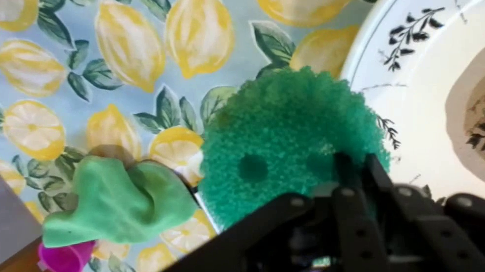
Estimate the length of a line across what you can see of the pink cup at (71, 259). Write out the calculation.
True size ≈ 6.5 cm
Opposite edges: (40, 260), (89, 259)
Size in pixels = √((89 - 40)² + (260 - 259)²) = 49 px
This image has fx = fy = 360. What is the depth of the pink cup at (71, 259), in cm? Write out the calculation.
Distance = focal length · true size / size in pixels = 360 · 6.5 / 49 = 47.8 cm
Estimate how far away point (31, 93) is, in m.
0.400
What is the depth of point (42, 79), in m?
0.390
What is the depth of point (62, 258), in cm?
45.5
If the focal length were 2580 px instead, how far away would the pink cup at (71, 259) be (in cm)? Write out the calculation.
Distance = focal length · true size / size in pixels = 2580 · 6.5 / 49 = 342.2 cm
